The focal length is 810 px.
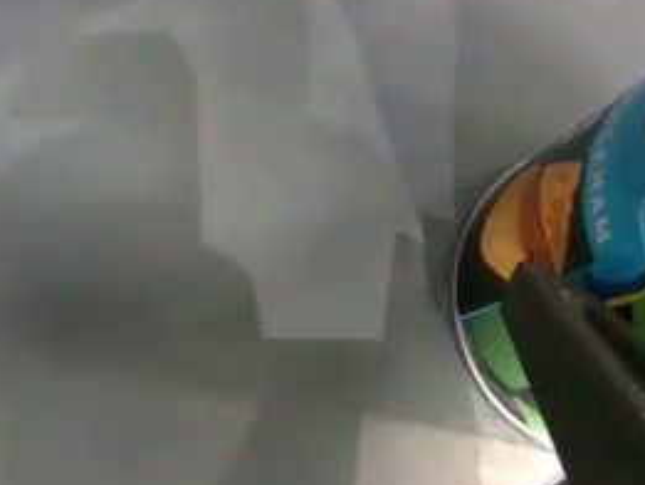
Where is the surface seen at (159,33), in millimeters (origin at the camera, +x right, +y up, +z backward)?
(-37, 47, -184)

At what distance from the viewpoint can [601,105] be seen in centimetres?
19.7

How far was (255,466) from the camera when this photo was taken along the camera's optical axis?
0.162 metres

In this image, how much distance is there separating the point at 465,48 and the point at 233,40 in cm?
5.1

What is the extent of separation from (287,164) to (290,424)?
0.056 m

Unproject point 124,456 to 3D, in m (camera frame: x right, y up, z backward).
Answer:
(-0.039, -0.043, -0.158)

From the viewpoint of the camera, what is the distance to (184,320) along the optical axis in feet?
0.551

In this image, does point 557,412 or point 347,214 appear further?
point 347,214

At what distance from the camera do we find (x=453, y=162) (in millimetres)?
188

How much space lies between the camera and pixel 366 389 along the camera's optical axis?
0.171 metres

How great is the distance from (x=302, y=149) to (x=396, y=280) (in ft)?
0.114

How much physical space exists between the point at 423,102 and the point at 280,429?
0.257ft

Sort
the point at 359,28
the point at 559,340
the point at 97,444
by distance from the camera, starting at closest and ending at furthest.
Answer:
the point at 559,340
the point at 97,444
the point at 359,28

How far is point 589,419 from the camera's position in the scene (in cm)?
11.1

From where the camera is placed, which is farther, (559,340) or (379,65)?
(379,65)

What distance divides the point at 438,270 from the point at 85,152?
0.261ft

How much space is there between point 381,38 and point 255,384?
8.3 cm

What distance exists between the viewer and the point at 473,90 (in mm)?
193

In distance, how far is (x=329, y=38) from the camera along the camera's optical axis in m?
0.191

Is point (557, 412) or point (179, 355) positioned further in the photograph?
point (179, 355)

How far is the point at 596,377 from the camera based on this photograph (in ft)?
0.359

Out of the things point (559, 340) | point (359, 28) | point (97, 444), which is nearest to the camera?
point (559, 340)

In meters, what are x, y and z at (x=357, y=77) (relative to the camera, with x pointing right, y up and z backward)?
(0.006, 0.036, -0.189)
